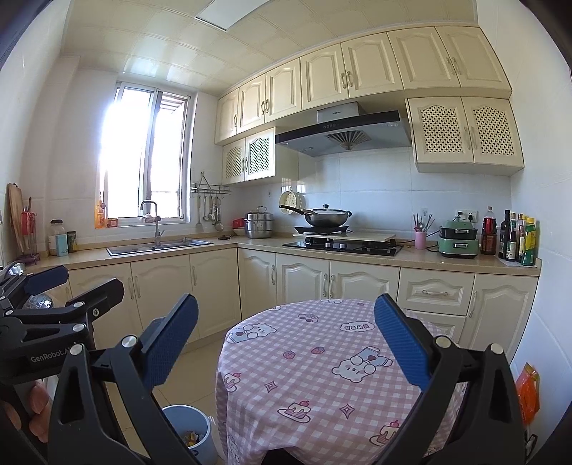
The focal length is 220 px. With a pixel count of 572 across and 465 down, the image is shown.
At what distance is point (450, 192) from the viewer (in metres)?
1.205

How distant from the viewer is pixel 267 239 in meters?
1.946

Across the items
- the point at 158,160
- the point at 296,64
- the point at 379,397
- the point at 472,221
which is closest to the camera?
the point at 379,397

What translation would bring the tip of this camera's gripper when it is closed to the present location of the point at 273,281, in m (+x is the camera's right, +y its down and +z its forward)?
(-0.080, 0.302, 1.386)

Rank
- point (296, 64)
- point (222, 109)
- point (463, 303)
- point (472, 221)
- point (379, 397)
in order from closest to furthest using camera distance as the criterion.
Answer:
1. point (379, 397)
2. point (463, 303)
3. point (472, 221)
4. point (296, 64)
5. point (222, 109)

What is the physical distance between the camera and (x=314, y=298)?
131.3 cm

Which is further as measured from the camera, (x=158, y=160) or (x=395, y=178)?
(x=158, y=160)

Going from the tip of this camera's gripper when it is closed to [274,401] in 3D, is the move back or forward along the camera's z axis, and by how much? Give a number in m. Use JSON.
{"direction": "forward", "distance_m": 0.159}

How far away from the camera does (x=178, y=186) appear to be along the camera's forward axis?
2.018 metres

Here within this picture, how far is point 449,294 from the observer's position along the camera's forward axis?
32.16 inches

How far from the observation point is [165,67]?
134.5 cm

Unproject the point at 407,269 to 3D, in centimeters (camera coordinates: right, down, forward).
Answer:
(60.4, 17.8, 95.8)

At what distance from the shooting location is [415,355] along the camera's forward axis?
0.230ft

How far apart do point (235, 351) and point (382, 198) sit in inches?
58.60

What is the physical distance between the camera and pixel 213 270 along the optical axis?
155.2 centimetres

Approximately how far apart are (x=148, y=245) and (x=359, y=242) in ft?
5.093

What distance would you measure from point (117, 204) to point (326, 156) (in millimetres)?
1884

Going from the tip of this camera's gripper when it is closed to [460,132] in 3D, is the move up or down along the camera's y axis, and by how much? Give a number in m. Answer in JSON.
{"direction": "up", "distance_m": 0.623}

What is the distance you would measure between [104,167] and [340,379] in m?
2.064

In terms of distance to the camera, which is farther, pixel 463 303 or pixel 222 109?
pixel 222 109

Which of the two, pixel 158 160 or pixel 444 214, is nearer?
pixel 444 214

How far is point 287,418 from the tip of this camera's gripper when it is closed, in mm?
272

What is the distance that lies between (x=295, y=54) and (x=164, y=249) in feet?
5.996

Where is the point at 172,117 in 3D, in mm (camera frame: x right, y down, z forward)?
(-1175, -1214, 1866)

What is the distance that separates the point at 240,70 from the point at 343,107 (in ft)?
3.635

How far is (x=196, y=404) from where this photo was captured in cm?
86.8

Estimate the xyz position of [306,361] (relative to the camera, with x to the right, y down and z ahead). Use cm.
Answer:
(4.5, 26.8, 40.7)
